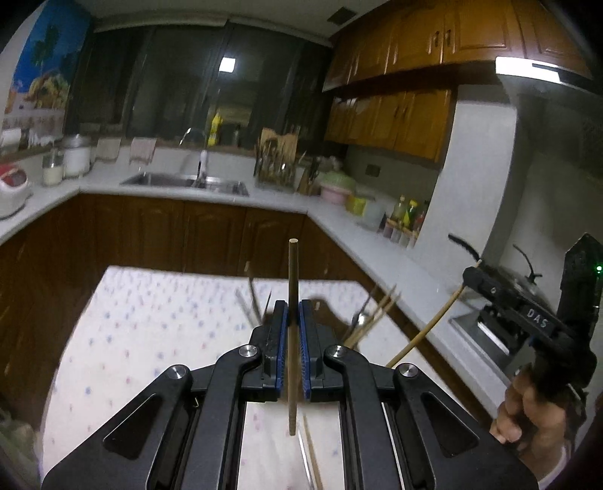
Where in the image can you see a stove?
(486, 332)

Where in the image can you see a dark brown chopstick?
(293, 271)

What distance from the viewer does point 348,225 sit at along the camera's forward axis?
1213mm

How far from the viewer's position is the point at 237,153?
1591 mm

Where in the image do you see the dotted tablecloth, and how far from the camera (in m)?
[151, 319], 0.405 m

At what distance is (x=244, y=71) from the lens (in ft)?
4.828

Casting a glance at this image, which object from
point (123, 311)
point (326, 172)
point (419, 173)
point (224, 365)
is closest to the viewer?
point (224, 365)

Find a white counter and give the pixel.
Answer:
(271, 196)

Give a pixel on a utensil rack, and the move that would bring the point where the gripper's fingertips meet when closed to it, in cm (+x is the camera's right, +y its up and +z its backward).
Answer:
(276, 165), offset (-9.4, 60.1, -140.6)

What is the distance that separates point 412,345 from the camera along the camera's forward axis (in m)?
0.189

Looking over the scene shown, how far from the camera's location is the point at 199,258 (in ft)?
4.274

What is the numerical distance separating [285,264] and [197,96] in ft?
4.881

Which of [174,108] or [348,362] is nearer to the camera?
[348,362]

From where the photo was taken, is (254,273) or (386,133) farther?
(254,273)

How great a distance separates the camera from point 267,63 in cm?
148.4

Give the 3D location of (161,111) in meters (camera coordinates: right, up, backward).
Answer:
(-1.031, 1.098, -1.419)

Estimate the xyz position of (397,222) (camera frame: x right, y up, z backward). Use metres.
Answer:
(0.606, 0.141, -1.221)

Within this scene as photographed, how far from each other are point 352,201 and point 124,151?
5.679 feet

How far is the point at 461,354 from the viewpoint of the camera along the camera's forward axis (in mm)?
415

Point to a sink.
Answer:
[188,181]

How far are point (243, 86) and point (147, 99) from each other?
2.652 ft

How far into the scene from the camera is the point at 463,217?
2.332ft

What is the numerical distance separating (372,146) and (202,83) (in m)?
1.402
